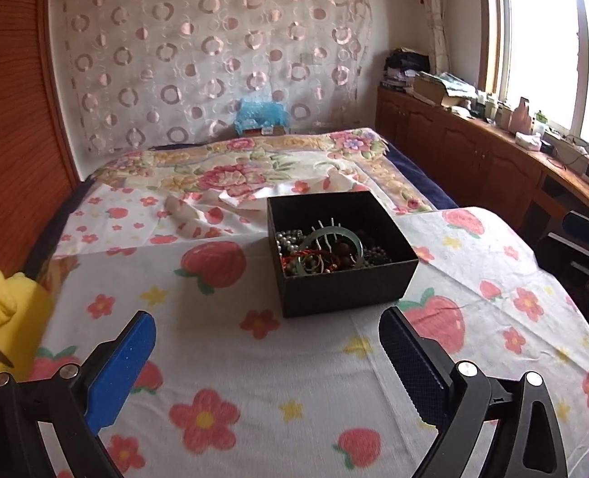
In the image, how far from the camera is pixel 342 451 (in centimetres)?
15.8

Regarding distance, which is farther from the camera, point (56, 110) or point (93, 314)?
point (56, 110)

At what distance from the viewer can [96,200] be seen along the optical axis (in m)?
0.814

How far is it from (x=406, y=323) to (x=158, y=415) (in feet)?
0.645

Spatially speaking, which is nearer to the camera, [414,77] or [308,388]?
[308,388]

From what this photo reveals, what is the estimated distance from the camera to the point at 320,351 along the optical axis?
0.229 m

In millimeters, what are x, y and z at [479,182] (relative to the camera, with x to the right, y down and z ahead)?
(1038, -303, 1277)

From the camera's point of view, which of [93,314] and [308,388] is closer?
[308,388]

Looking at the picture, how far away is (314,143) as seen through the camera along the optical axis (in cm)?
133.8

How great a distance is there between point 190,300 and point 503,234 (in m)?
0.472

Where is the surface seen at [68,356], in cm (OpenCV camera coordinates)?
(-22.0, 12.0, 18.9)

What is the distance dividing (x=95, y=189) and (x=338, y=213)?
3.292ft

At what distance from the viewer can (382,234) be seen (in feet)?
0.989

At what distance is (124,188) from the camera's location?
92.7 centimetres

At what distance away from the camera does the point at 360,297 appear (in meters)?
0.253

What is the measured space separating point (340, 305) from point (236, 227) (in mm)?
592

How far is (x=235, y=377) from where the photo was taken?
204 millimetres
